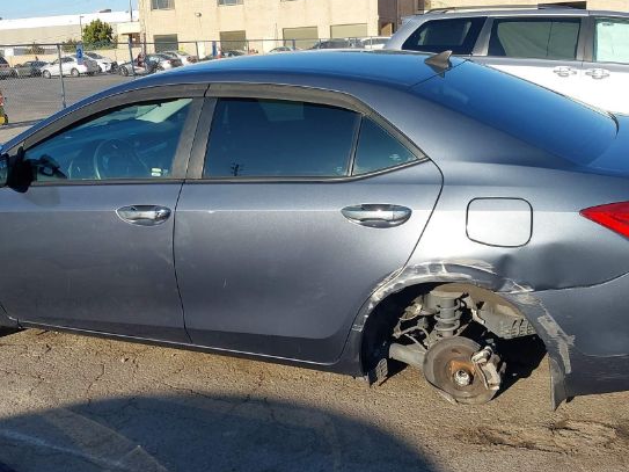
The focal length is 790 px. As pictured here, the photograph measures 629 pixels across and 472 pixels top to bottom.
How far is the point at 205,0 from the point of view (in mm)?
55005

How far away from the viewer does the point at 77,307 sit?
13.2 ft

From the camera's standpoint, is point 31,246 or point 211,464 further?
point 31,246

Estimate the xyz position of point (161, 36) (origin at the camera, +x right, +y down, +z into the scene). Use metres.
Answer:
(-11.18, -14.56, 57.05)

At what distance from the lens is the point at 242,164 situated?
368 cm

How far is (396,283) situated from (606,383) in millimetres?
937

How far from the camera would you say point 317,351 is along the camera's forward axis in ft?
11.7

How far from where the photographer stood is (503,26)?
8.63 metres

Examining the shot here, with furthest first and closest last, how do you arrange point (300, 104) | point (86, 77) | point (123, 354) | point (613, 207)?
point (86, 77)
point (123, 354)
point (300, 104)
point (613, 207)

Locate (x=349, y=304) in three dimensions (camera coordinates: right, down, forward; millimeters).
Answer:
(150, 293, 3432)

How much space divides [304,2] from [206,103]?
5102 centimetres

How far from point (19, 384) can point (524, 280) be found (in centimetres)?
260

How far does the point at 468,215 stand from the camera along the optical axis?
3224 millimetres

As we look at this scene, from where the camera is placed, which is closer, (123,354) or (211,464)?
(211,464)

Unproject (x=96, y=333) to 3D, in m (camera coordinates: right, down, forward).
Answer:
(-1.12, 0.50, 4.08)

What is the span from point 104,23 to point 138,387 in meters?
74.1

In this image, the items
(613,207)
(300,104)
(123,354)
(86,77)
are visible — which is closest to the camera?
(613,207)

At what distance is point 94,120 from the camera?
13.4ft

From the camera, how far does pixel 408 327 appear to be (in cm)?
371

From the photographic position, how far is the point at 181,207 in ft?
12.0

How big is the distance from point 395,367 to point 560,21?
5.85 meters

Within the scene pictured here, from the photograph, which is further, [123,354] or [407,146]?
[123,354]

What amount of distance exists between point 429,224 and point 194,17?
55394 millimetres
